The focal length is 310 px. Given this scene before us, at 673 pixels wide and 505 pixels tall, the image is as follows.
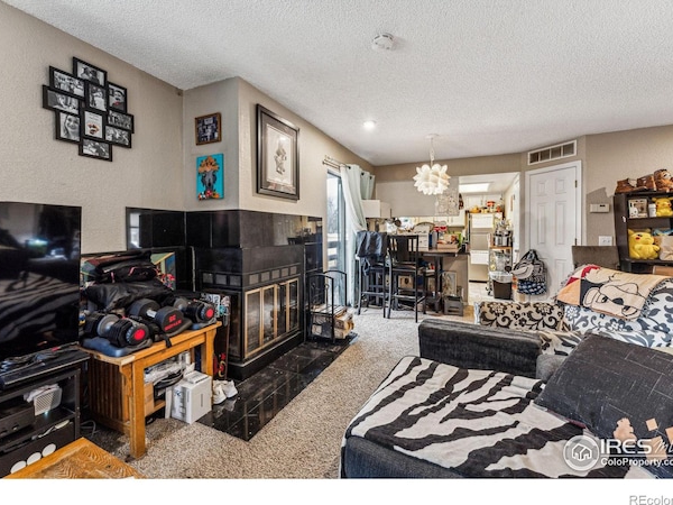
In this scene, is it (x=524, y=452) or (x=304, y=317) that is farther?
(x=304, y=317)

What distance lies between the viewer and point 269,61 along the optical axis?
89.3 inches

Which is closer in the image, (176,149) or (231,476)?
(231,476)

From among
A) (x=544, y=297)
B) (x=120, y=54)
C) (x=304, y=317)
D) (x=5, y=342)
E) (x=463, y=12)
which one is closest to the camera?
(x=5, y=342)

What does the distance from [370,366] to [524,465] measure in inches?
71.6

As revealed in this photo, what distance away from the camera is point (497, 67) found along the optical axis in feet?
7.62

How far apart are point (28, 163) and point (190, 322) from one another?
127 cm

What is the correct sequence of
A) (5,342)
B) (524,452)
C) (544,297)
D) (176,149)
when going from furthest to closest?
1. (544,297)
2. (176,149)
3. (5,342)
4. (524,452)

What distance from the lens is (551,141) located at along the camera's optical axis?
13.8 ft

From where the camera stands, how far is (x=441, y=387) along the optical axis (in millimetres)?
1507

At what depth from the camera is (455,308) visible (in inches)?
177

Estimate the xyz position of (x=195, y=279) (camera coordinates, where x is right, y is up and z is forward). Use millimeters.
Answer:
(-1206, -236, 2689)

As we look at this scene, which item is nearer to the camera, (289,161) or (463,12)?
(463,12)

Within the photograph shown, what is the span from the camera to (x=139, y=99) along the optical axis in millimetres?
2356

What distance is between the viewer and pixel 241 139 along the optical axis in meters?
2.50

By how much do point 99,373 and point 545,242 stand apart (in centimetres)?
525

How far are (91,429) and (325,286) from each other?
7.75 ft

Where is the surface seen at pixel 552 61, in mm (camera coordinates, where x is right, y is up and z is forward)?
(1564, 1385, 2219)

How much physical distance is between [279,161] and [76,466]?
247 cm

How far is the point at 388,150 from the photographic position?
470cm

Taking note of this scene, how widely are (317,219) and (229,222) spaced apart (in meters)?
1.36

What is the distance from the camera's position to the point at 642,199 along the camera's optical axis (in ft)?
11.4

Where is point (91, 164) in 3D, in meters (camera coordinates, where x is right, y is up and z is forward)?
(-1.61, 0.58, 2.07)
